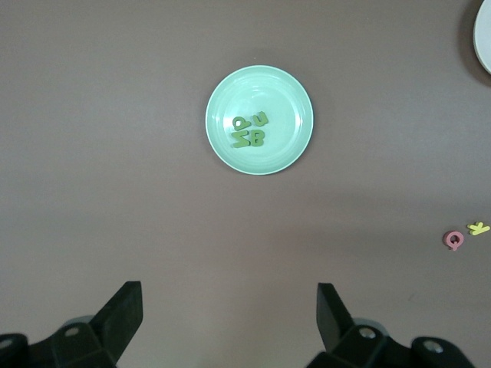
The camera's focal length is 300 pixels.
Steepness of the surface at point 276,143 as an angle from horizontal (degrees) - 2°
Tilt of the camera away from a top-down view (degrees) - 7°
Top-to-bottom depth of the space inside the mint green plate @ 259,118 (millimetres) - 19 mm
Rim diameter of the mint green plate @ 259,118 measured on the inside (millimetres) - 188 mm
